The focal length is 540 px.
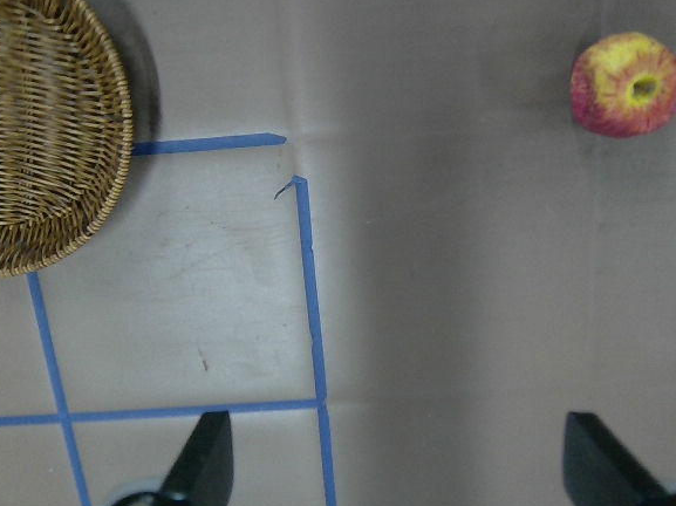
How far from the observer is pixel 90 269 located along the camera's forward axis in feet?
1.644

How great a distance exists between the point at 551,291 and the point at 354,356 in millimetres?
193

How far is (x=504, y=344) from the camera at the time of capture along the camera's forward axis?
0.511 m

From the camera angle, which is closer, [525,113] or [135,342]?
[525,113]

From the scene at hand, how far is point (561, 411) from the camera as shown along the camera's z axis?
52.5cm

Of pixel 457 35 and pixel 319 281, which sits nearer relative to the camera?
pixel 457 35

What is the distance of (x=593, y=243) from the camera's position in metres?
0.490

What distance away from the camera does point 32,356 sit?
51.9 centimetres

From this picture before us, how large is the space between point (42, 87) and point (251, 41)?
180mm

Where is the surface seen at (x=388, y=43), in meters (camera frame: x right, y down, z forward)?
(0.043, -0.177, 0.456)

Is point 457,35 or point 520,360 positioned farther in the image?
point 520,360

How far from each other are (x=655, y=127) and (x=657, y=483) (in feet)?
1.183

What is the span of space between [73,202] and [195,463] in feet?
1.353

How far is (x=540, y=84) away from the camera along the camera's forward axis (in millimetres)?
463

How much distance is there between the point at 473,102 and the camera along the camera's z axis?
466mm

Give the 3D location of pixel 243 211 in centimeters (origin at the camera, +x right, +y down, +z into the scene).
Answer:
(-8.5, -3.7, 48.7)

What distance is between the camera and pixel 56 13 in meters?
0.434

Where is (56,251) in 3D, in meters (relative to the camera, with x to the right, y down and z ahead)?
(-0.239, -0.002, 0.463)

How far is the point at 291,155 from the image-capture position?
0.476 meters

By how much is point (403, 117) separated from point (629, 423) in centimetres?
36.9

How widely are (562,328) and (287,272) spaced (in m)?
0.263
